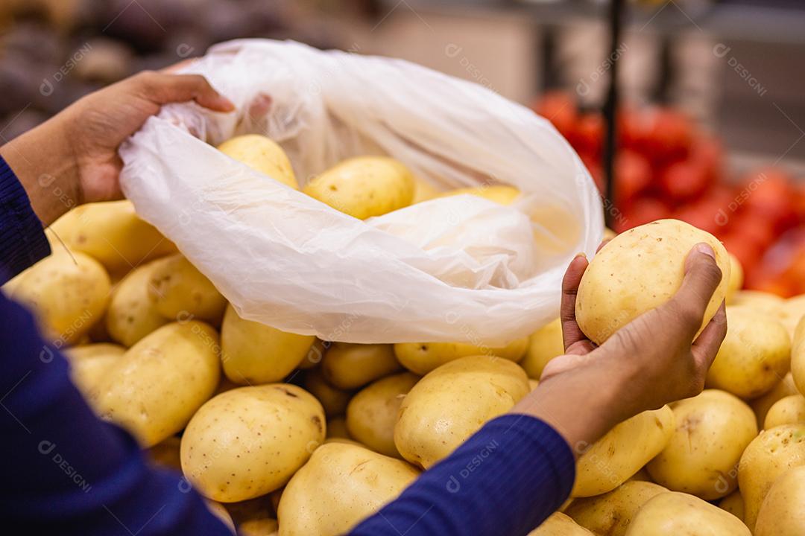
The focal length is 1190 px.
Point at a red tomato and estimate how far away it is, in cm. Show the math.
Location: (631, 174)
Endpoints: (627, 200), (633, 151)
Size in pixels = √((633 − 627)² + (200 − 151)²) = 49 px
Physical size ≈ 6.2 cm
Distance = focal length × physical size / size in pixels = 1190 × 6.2 / 49 = 150.6 cm
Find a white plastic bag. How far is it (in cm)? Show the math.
Location: (372, 254)
Endpoints: (121, 149), (594, 249)
Size in pixels = √((594 − 121)² + (249 − 149)²) = 483 px
Physical size ≈ 33.2 cm
Distance = focal length × physical size / size in pixels = 1190 × 33.2 / 483 = 81.8 cm
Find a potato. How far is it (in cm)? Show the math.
Location: (642, 275)
Endpoints: (575, 313), (714, 237)
Size in pixels = √((714 − 575)² + (313 − 237)²) = 158 px
Physical size ≈ 9.3 cm
Distance = focal length × physical size / size in pixels = 1190 × 9.3 / 158 = 70.0 cm
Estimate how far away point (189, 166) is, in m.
0.81
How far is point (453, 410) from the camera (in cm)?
74.3
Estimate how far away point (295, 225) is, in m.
0.78
